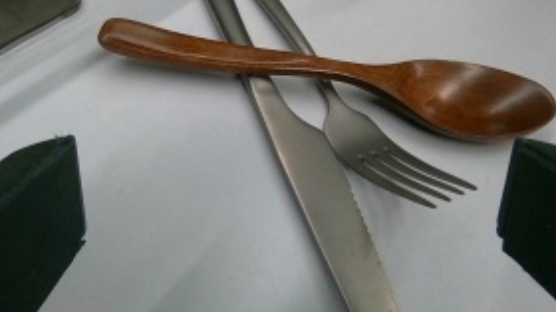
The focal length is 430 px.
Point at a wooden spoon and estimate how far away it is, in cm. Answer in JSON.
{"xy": [473, 100], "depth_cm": 17.3}
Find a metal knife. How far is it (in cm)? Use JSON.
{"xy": [308, 159], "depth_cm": 15.7}
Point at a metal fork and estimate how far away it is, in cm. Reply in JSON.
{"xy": [382, 161], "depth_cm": 16.0}
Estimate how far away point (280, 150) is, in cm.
15.9
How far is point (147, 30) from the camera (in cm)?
17.5
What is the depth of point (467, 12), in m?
0.24
